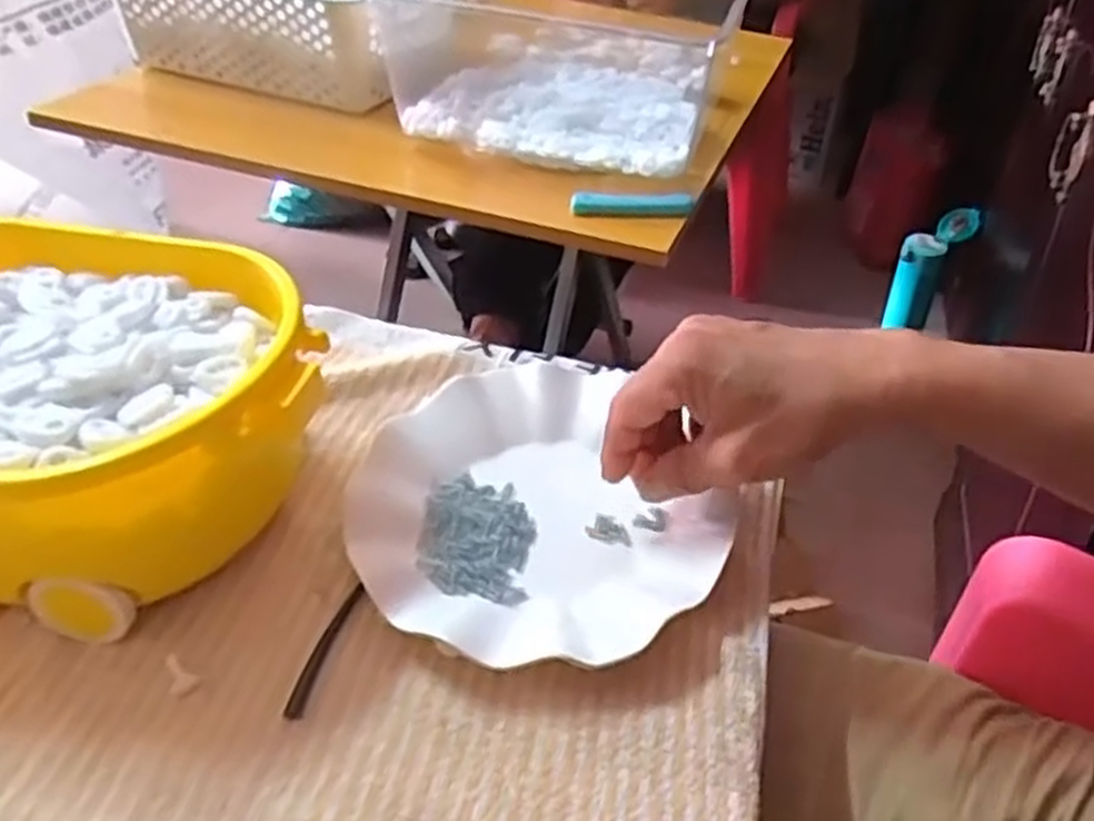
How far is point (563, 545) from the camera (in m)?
0.418
